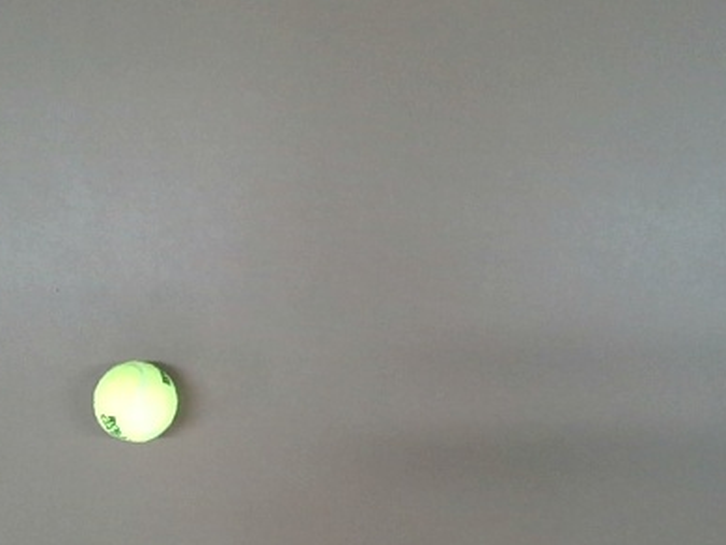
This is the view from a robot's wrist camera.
### how far away is the tennis ball at (x=137, y=402) from the camera in this shot
Tell me briefly.
The tennis ball at (x=137, y=402) sits 592 mm from the camera.

### check: width of the tennis ball at (x=137, y=402) < 140 mm? Return a boolean.
True

